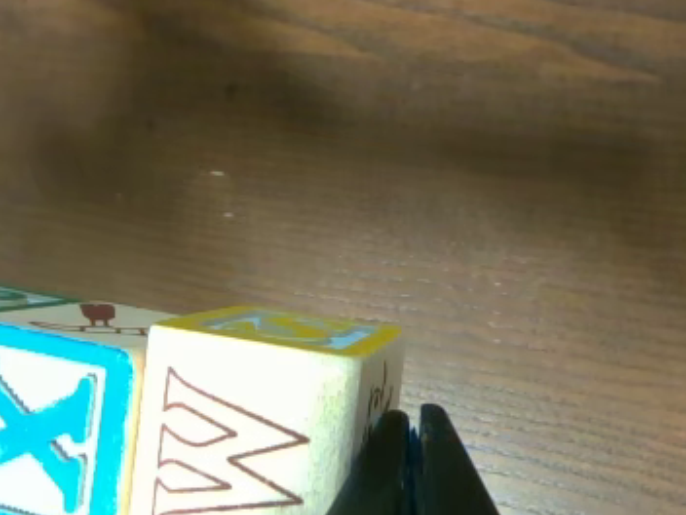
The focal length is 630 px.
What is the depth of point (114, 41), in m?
0.268
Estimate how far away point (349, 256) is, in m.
0.233
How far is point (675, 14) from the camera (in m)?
0.221
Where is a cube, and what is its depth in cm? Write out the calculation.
Position in the image: (273, 381)
Opposite edges: (138, 431), (351, 456)
Span in the image = √((351 - 138)² + (456 - 431)²) = 214 px
Physical span ≈ 2.9 cm
Distance = focal length · physical span / span in the image = 630 · 2.9 / 214 = 8.5 cm
